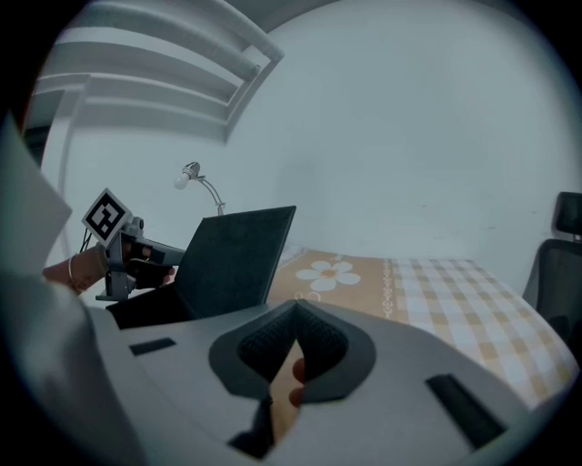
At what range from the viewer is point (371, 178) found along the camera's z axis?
412mm

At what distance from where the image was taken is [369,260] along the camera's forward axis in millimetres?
422

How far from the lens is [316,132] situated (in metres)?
0.47

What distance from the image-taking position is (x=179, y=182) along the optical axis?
358mm

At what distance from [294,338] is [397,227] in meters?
0.47

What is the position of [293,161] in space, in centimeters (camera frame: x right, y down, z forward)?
(-1.0, -31.1, 55.2)

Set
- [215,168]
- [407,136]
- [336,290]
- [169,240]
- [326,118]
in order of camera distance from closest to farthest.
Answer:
[336,290] → [407,136] → [326,118] → [169,240] → [215,168]

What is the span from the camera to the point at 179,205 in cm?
59.5

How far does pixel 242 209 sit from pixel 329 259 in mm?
586

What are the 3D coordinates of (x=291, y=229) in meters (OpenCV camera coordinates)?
(-0.019, -0.017, 0.623)

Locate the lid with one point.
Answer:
(231,258)

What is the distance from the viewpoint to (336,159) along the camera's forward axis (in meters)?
0.46

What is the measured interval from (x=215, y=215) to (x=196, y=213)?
0.369ft

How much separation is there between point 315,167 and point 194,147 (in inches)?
28.66

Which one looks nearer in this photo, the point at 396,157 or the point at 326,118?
the point at 396,157

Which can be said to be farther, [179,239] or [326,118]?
[179,239]

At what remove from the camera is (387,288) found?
0.866 ft

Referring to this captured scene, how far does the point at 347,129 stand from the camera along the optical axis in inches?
16.23
